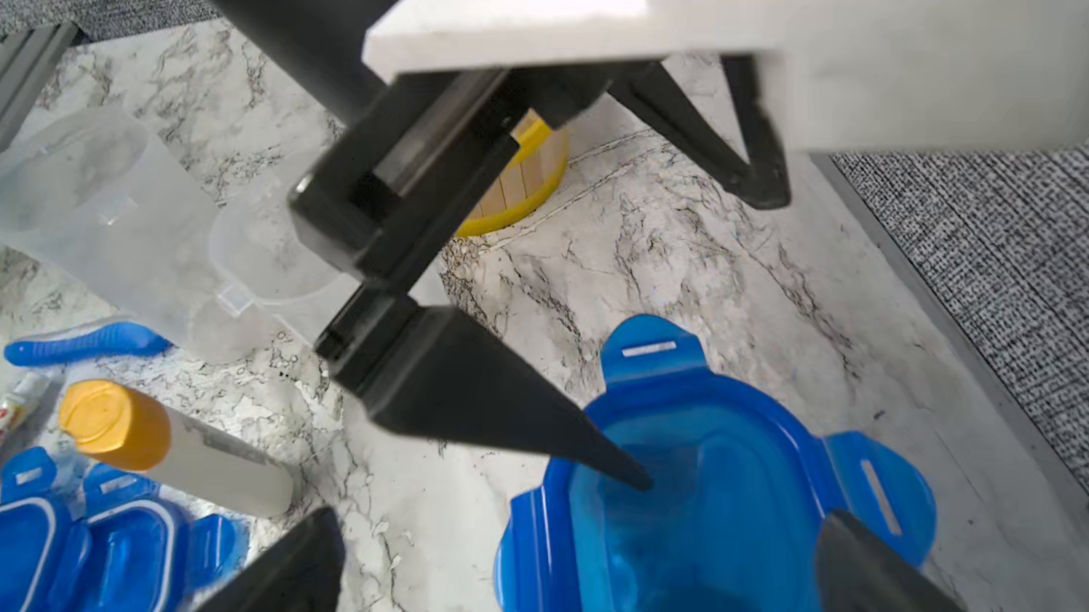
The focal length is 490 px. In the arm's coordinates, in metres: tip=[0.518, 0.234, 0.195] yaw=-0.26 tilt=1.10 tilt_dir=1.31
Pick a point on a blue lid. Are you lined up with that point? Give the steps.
Blue lid: pixel (664, 581)
Spot straight below the gripper: (584, 567)
Error right in the image: about 0.020 m
Error up in the image: about -0.003 m
Image right, in the arm's axes = (cos(yaw), sin(yaw)) = (cos(-0.26), sin(-0.26)) = (0.966, -0.257)
Image up, in the arm's axes = (-sin(yaw), cos(yaw)) = (0.257, 0.966)
Move = error right * image right + error up * image up = 0.020 * (0.966, -0.257) + (-0.003) * (0.257, 0.966) = (0.019, -0.008) m
Goal = tip + move = (0.518, 0.234) + (0.019, -0.008) = (0.537, 0.226) m
Distance to move = sqrt(0.019^2 + (-0.008)^2) = 0.021 m
Lined up (within 0.02 m)? 0.021 >= 0.02, so no
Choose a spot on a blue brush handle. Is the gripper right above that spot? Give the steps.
Blue brush handle: pixel (126, 339)
Spot straight below the gripper: (584, 567)
Error right in the image: about -0.308 m
Error up in the image: about 0.138 m
Image right, in the arm's axes = (cos(yaw), sin(yaw)) = (cos(-0.26), sin(-0.26)) = (0.966, -0.257)
Image up, in the arm's axes = (-sin(yaw), cos(yaw)) = (0.257, 0.966)
Move = error right * image right + error up * image up = -0.308 * (0.966, -0.257) + 0.138 * (0.257, 0.966) = (-0.262, 0.212) m
Goal = tip + move = (0.518, 0.234) + (-0.262, 0.212) = (0.256, 0.446) m
Distance to move = sqrt((-0.262)^2 + 0.212^2) = 0.337 m
Lined up (within 0.02 m)? 0.337 >= 0.02, so no
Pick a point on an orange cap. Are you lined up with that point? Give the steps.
Orange cap: pixel (116, 420)
Spot straight below the gripper: (584, 567)
Error right in the image: about -0.177 m
Error up in the image: about 0.047 m
Image right, in the arm's axes = (cos(yaw), sin(yaw)) = (cos(-0.26), sin(-0.26)) = (0.966, -0.257)
Image up, in the arm's axes = (-sin(yaw), cos(yaw)) = (0.257, 0.966)
Move = error right * image right + error up * image up = -0.177 * (0.966, -0.257) + 0.047 * (0.257, 0.966) = (-0.159, 0.091) m
Goal = tip + move = (0.518, 0.234) + (-0.159, 0.091) = (0.359, 0.325) m
Distance to move = sqrt((-0.159)^2 + 0.091^2) = 0.183 m
Lined up (within 0.02 m)? 0.183 >= 0.02, so no
